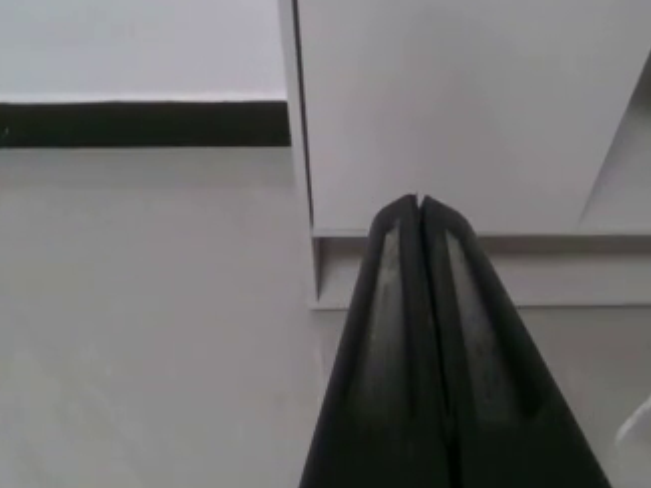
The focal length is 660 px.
<question>The point at (21, 270) to the point at (71, 201), how far? Measure in metres. Number only.</question>
<answer>0.093</answer>
<question>How far apart, point to point, are the point at (479, 65) and the point at (268, 215)? Measure in metres. Number only.</question>
<answer>0.357</answer>
<question>How much distance separates the camera from the point at (479, 65)? Measure in metres. Number only.</question>
<answer>0.417</answer>
<question>The point at (258, 430) is how far from the camera? Measure in metres. Number only.</question>
<answer>0.597</answer>
<question>If you stretched a string from the point at (258, 430) straight to the point at (416, 179), how long would it be? Measure in metres. Number only.</question>
<answer>0.273</answer>
<question>How far from the camera would you say the point at (268, 215) is? Measure in metres. Number only.</question>
<answer>0.725</answer>
